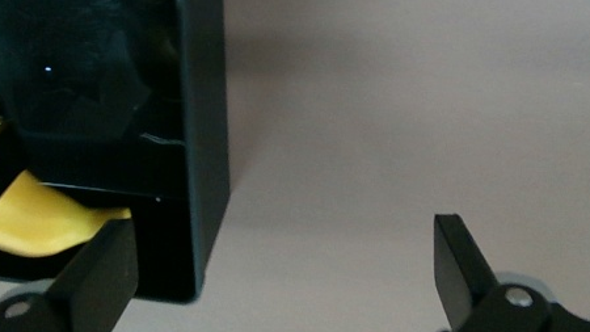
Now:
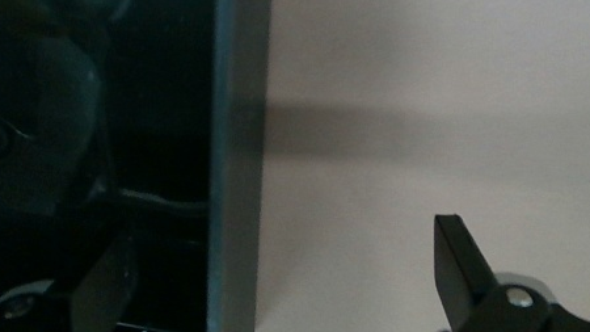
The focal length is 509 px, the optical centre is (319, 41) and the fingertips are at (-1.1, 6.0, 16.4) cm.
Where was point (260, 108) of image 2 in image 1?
[219, 39]
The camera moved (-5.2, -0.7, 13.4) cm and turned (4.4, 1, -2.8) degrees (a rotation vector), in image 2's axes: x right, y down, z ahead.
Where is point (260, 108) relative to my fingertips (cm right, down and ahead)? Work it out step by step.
Match in image 1: (219, 39)
Lens distortion: small
Corrected for the turn = (219, 39) rotated by (-4.4, -1, 2.8) degrees = (209, 73)
Parallax in x = 209 - 260 = -51 px
Pixels from centre = 209 - 319 = -110 px
Depth = (focal length * move right - pixels from centre * move ahead) / parallax = (509 * (-5.2) - (-110) * 13.4) / (-51) = (-2646.8 - (-1474)) / (-51) = -1172.8 / (-51) = 23.0 cm
Right of the camera = (x - centre x) * depth / focal length = (260 - 319) * 23.0 / 509 = -2.7 cm
Down from the camera = (y - centre y) * depth / focal length = (108 - 41) * 23.0 / 509 = 3.0 cm
Offset = (right, down, depth) - fingertips = (-2.7, 3.0, 23.0) - (-1.1, 6.0, 16.4) = (-1.6, -3.0, 6.6) cm
Between the fingers? no
